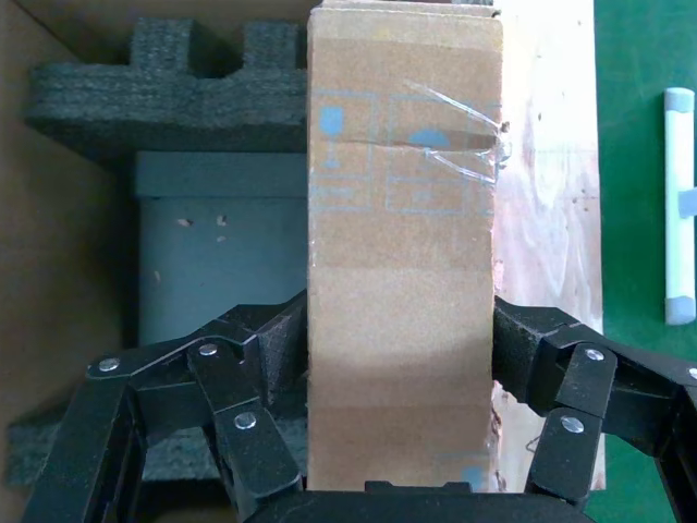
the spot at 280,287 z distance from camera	52 cm
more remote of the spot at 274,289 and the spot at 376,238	the spot at 274,289
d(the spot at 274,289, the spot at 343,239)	40 cm
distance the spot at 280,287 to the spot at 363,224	40 cm
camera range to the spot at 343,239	13 cm
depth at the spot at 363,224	13 cm
